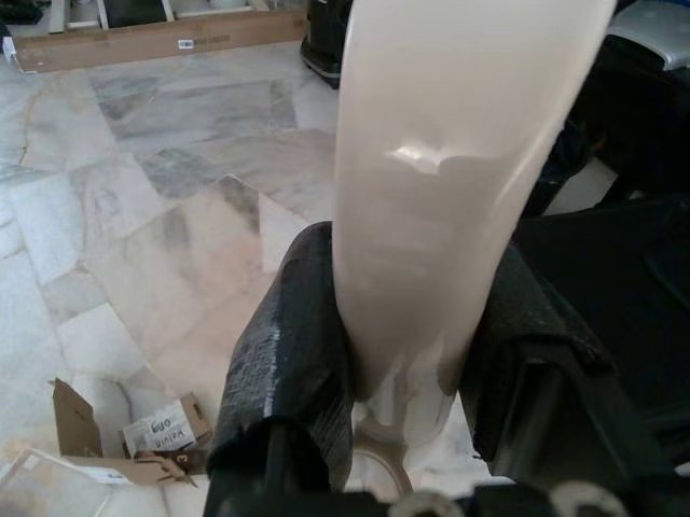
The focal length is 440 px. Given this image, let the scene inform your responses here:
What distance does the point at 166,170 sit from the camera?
3.748 ft

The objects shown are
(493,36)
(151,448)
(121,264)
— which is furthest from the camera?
(121,264)

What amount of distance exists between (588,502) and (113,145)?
134.9 centimetres

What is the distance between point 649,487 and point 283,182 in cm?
109.3

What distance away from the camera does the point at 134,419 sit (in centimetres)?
75.4

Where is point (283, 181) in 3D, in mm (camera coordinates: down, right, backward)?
(-185, -159, -1130)

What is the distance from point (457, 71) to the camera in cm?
7.7

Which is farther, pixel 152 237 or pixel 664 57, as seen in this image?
pixel 152 237

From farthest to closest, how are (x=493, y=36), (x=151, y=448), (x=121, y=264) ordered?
(x=121, y=264)
(x=151, y=448)
(x=493, y=36)

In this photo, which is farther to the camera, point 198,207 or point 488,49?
point 198,207

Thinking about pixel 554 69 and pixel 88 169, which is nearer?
pixel 554 69

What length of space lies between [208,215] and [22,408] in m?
0.52

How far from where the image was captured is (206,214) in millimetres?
1049

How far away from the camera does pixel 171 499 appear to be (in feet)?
2.23

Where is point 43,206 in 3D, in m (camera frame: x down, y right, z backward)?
(-0.112, -0.724, -1.049)

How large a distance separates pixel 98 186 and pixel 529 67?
4.003ft

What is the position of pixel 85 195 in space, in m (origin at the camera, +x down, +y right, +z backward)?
(-0.142, -0.639, -1.077)

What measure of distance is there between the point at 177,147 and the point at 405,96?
1242mm

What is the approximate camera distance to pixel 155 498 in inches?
26.71

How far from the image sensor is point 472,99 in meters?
0.08

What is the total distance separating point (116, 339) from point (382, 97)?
90.3cm

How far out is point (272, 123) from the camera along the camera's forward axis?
1281mm

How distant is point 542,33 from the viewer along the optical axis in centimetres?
6.9
